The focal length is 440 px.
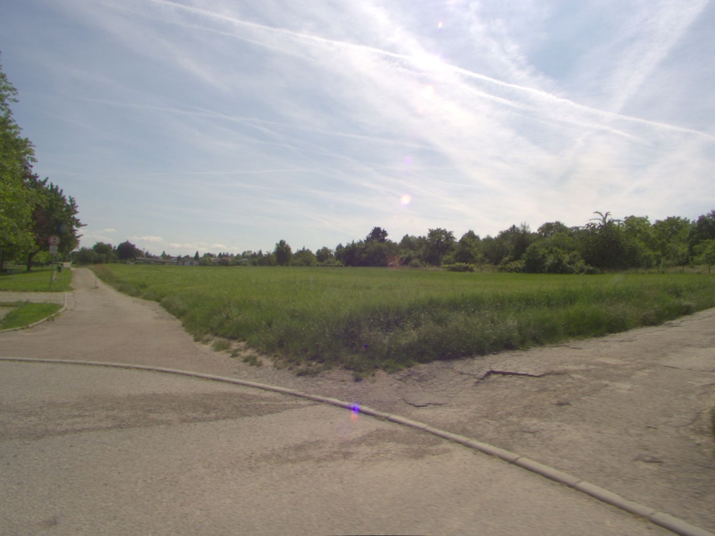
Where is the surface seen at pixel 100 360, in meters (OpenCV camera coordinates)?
(-4.50, 1.56, 7.87)

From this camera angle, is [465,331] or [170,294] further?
[170,294]

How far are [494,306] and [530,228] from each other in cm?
7485

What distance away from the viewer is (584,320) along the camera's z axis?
941cm

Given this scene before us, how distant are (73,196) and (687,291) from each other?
227 feet

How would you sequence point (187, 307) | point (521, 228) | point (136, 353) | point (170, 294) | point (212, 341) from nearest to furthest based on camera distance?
point (136, 353) → point (212, 341) → point (187, 307) → point (170, 294) → point (521, 228)

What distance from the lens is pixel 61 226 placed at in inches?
2319

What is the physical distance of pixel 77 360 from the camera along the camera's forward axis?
788 centimetres

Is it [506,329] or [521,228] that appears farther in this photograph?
[521,228]

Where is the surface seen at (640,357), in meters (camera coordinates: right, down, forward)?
(4.43, 1.35, 6.65)

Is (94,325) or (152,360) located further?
(94,325)

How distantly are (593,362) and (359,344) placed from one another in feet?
12.1

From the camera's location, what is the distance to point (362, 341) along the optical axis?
745cm

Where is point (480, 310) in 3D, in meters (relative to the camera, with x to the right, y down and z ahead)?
(2.63, 0.87, 9.26)

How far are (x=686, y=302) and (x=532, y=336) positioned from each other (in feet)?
27.4

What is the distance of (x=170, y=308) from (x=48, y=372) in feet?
38.1

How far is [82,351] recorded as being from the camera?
8.63 metres

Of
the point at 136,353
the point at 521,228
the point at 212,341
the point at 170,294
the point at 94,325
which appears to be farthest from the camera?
the point at 521,228

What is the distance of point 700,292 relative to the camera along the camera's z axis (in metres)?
16.2

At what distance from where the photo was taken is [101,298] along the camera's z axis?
23054mm

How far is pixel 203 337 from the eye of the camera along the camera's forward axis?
10.4 metres

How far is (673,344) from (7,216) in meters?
36.1

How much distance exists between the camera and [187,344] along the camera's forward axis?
9563 mm
